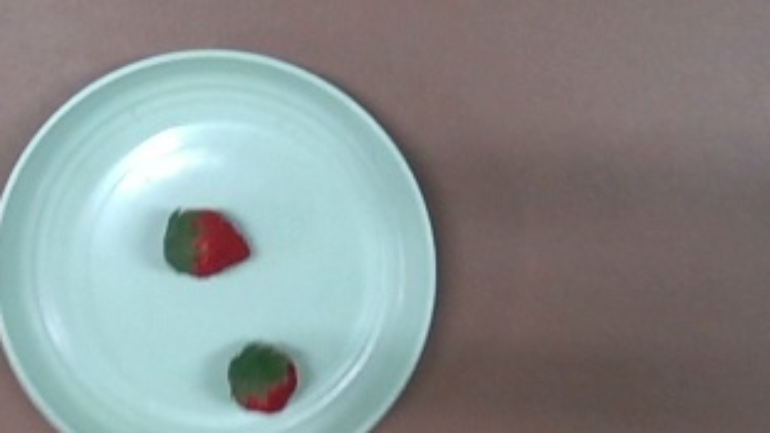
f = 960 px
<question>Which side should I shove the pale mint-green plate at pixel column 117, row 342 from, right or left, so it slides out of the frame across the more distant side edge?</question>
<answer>left</answer>
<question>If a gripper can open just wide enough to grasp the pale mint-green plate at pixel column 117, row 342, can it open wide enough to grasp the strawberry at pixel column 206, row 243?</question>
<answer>yes</answer>
